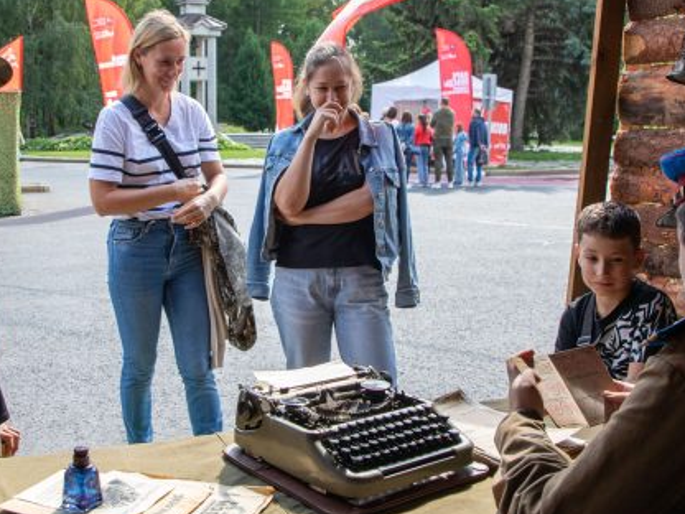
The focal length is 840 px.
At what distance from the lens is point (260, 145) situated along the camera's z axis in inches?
1539

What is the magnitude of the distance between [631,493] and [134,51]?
2.70m

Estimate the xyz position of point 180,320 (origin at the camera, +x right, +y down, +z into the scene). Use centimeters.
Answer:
(-68, 26, 347)

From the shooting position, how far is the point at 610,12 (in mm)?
4088

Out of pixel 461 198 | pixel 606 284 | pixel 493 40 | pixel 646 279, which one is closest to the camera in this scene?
pixel 606 284

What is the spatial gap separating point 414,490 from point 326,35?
2.77 metres

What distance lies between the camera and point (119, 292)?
133 inches

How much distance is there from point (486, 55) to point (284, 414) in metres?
26.6

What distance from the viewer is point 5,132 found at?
12978mm

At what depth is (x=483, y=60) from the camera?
2741 centimetres

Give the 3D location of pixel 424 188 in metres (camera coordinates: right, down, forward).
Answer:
(1.74, -1.48, 18.21)

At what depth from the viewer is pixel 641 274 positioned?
13.6 feet

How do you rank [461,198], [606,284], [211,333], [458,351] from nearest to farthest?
1. [606,284]
2. [211,333]
3. [458,351]
4. [461,198]

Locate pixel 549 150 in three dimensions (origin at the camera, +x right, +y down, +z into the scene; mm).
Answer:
(7520, -3902, 31272)

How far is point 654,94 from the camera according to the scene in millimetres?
4039

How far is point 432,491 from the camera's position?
1870 millimetres

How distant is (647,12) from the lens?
13.3 ft

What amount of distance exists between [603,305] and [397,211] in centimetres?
100

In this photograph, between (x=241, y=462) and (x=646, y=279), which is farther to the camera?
(x=646, y=279)

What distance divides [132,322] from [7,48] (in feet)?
38.2

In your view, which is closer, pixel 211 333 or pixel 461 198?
pixel 211 333

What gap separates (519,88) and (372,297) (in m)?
26.6

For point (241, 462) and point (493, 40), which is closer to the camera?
point (241, 462)
